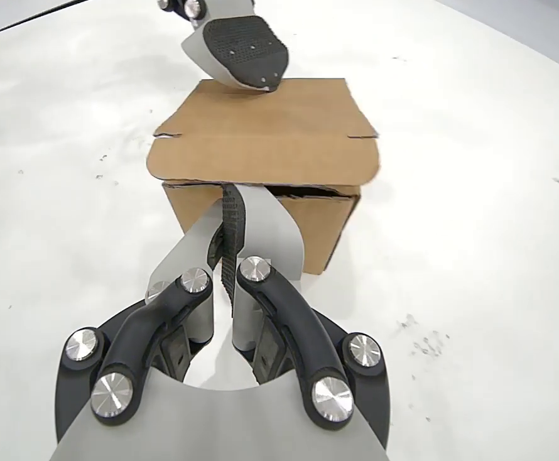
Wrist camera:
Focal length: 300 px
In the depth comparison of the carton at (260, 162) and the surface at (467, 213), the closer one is the carton at (260, 162).
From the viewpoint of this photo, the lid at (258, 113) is 0.141 m away.
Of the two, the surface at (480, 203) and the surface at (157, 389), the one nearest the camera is the surface at (157, 389).
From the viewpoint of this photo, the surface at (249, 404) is 0.063 m away.
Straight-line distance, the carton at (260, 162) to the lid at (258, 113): 0.034 m.
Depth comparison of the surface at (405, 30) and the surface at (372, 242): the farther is the surface at (405, 30).
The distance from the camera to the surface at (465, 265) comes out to 0.200 m.
